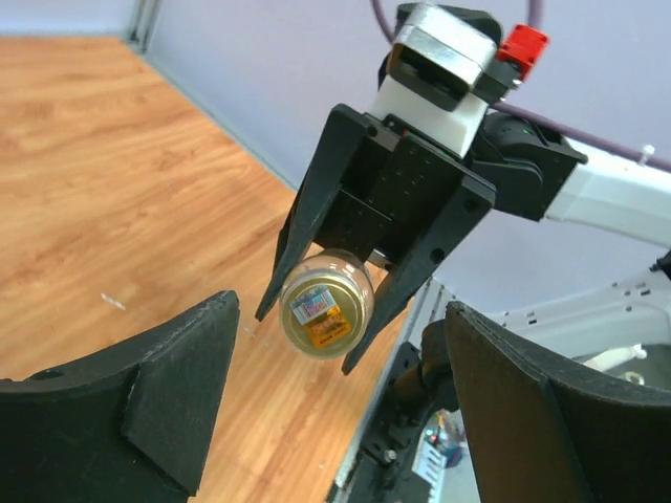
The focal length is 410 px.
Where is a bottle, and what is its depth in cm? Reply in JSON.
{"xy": [327, 293], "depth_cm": 18.0}
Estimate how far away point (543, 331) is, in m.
0.41
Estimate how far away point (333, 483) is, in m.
0.42
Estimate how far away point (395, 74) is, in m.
0.21
